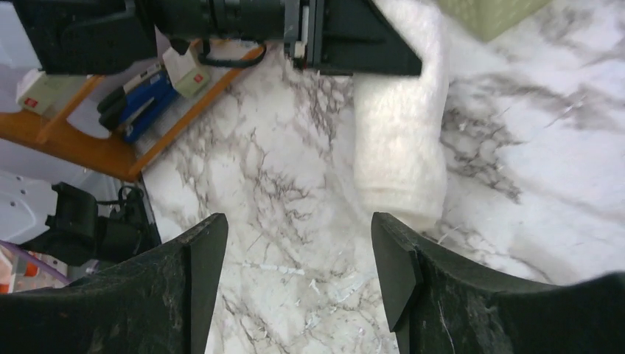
Q1. Report the depth value at point (402, 49). Report lengths in millimeters.
A1. 221mm

Q2. Which one is farther, camera-wise: point (318, 149) or point (327, 63)?
A2. Point (318, 149)

Q3. Of the two, point (364, 38) and point (483, 19), which is closest to the camera?
A3. Point (364, 38)

Q4. Next, the distance between point (402, 49) and point (550, 144). Report lengths in millimeters.
A4. 168mm

Q5. Depth reading at point (550, 144)? Report lengths in millimeters.
A5. 277mm

Q6. In the actual world, point (327, 63) is how far from point (525, 194)? Report lengths in millimeters.
A6. 203mm

